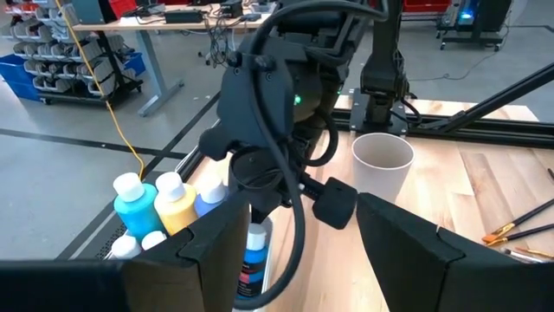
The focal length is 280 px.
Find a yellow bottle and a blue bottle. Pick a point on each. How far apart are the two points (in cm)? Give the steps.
Yellow bottle: pixel (174, 202), depth ≈ 31.5 cm
Blue bottle: pixel (133, 203), depth ≈ 31.9 cm
Offset across the image ≈ 4.8 cm
Depth offset = 31.9 - 31.5 = 0.4 cm
Straight-line distance = √(offset across the image² + depth offset²) = √(4.8² + 0.4²) = 4.8 cm
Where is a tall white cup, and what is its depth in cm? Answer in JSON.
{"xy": [383, 152], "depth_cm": 42.9}
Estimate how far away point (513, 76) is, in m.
2.66
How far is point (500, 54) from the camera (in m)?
3.10
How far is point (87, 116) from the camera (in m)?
2.58
